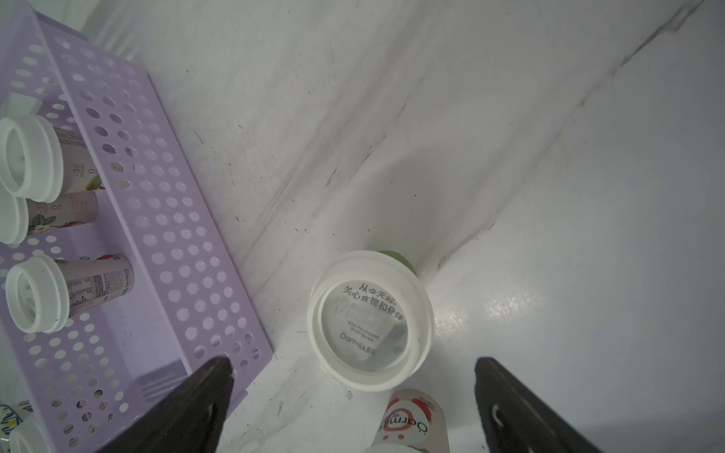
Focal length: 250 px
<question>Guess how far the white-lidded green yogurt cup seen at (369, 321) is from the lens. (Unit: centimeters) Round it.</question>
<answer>14 centimeters or so.</answer>
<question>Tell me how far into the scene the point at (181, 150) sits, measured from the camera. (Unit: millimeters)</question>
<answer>It's about 254 millimeters away.</answer>
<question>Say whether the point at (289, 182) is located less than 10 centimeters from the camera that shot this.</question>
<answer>No</answer>
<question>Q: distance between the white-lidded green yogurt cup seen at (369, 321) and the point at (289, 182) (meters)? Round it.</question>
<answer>Best guess: 0.14 meters.</answer>
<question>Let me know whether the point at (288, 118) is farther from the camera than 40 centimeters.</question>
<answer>No</answer>
